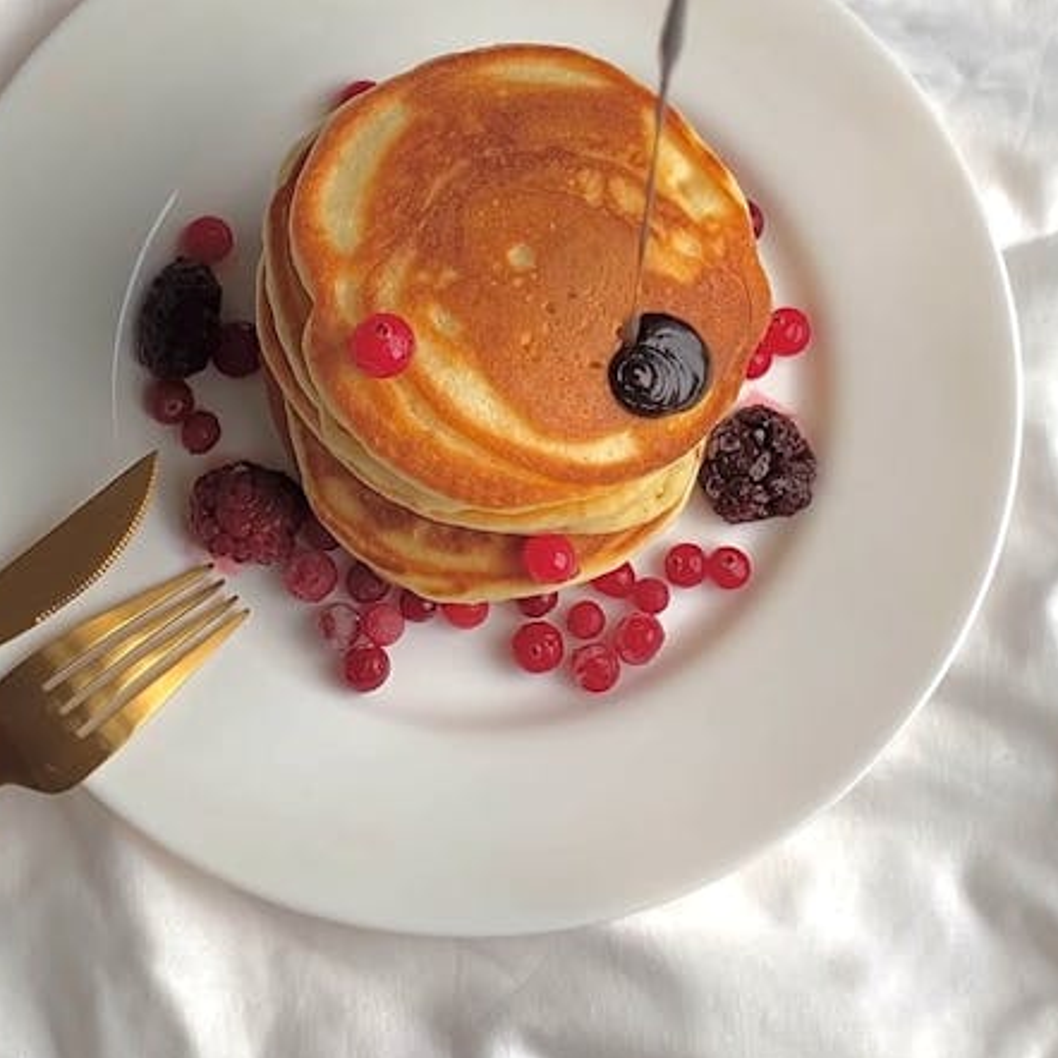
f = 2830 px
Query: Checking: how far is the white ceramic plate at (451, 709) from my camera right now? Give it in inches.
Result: The camera is 24.9 inches from the white ceramic plate at (451, 709).
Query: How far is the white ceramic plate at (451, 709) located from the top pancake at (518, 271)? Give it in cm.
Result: About 10.4 centimetres apart.
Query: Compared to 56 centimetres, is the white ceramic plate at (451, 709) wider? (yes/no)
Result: No
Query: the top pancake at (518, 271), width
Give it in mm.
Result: It's about 103 millimetres across.
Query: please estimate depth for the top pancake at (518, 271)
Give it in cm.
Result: The depth is 59.8 centimetres.
